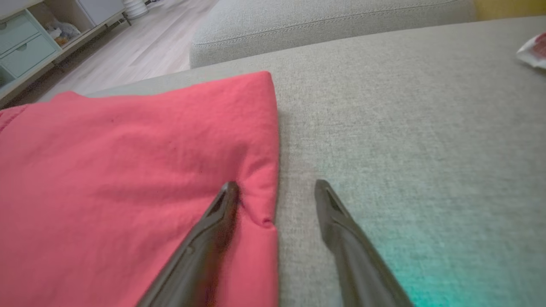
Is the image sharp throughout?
No, it looks soft and slightly hazy, especially in the background.
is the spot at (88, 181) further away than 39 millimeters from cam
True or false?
true
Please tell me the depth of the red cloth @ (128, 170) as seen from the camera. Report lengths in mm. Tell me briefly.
About 92 millimeters from the camera.
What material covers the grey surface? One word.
Fabric
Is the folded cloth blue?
No, it's red.
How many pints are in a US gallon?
Eight pints
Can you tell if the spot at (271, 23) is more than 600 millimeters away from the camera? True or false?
false
